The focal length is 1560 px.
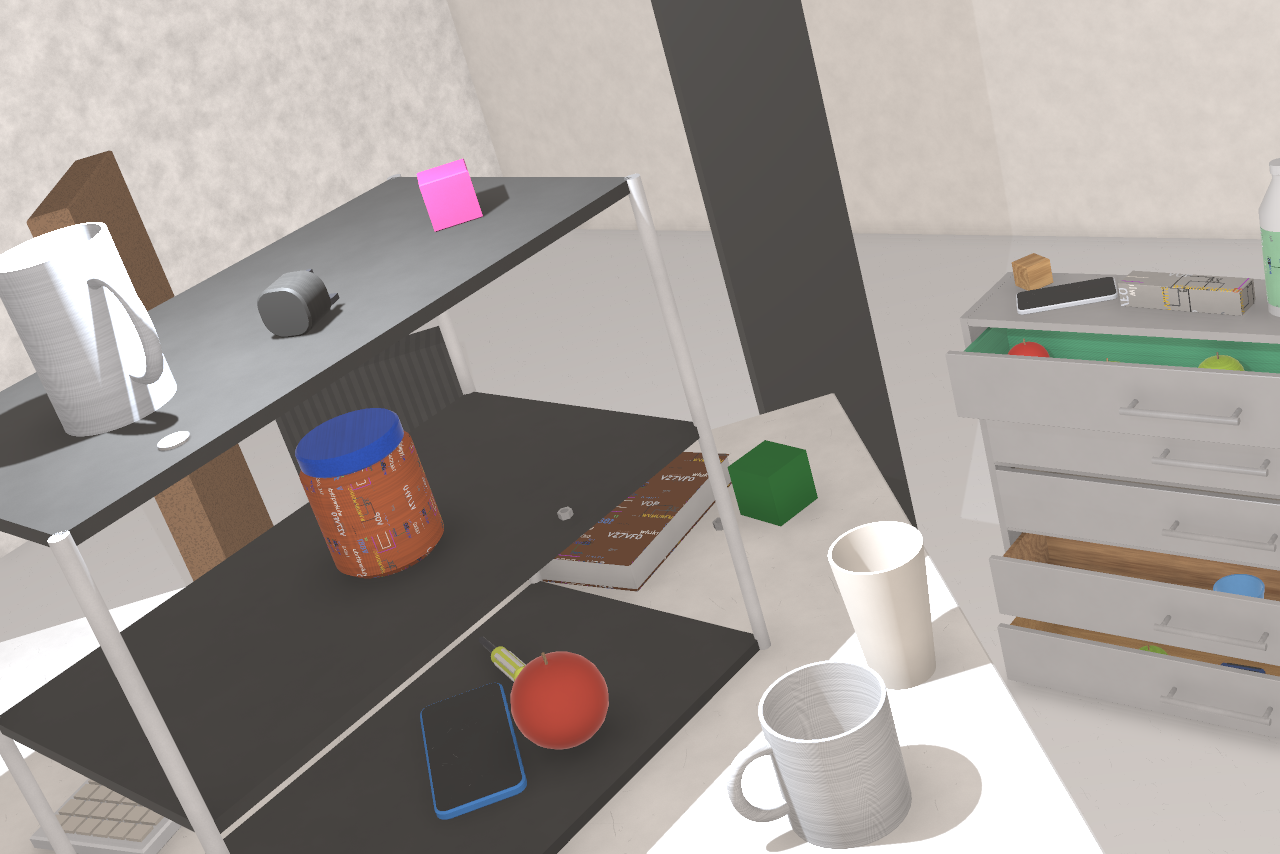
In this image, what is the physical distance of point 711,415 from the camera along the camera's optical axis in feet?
12.70

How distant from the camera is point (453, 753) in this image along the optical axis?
1242mm

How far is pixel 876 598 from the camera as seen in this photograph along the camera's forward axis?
114.6 centimetres

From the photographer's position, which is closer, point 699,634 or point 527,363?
point 699,634

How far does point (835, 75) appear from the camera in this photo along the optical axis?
4.46 m

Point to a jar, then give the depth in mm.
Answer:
(369, 493), 1083 mm

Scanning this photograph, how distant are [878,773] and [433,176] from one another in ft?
1.70

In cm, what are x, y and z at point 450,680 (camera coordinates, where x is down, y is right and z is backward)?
(21.9, -16.4, -135.2)

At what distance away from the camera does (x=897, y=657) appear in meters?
1.17

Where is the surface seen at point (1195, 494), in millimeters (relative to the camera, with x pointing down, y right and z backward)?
(101, 828, -2329)

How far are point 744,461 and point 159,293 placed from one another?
2.20m

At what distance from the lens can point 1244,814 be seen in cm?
225.8

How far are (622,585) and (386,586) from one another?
1.193ft

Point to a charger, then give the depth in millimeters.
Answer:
(295, 303), 986 millimeters

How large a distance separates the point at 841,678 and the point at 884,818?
100 millimetres

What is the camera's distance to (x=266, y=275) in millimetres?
1139

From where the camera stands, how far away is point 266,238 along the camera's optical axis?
4.82 metres

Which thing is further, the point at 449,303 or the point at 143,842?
the point at 143,842

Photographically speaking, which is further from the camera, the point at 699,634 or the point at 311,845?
the point at 699,634
